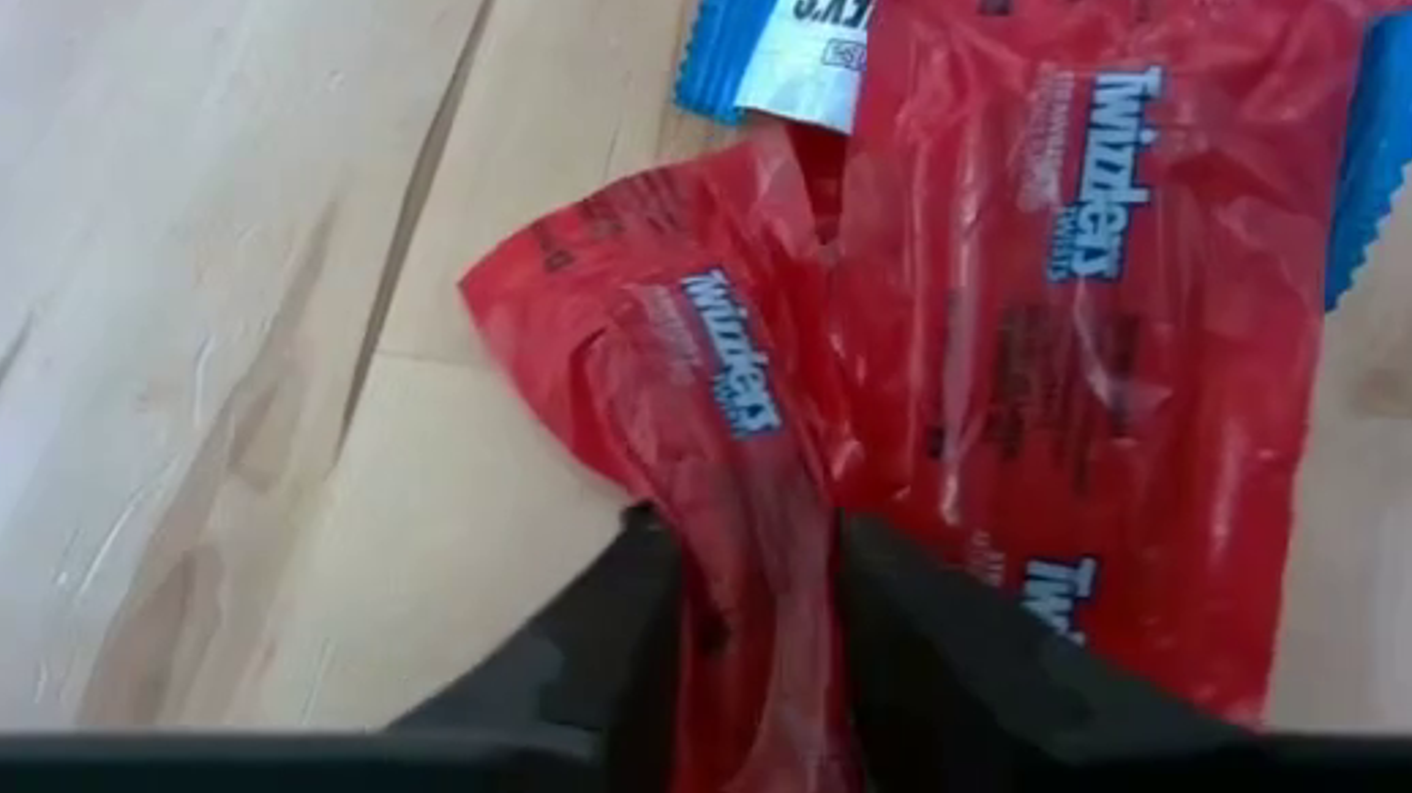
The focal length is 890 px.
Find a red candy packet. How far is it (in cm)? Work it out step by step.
Pixel: (1097, 151)
Edges: (837, 245), (1321, 321)
Size in pixels = sqrt((1321 - 837)^2 + (321 - 245)^2) = 490 px
Physical size ≈ 5.2 cm
Depth = focal length * physical size / size in pixels = 890 * 5.2 / 490 = 9.4 cm
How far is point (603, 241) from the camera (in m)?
0.120
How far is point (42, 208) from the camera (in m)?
0.140
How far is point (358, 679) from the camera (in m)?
0.111
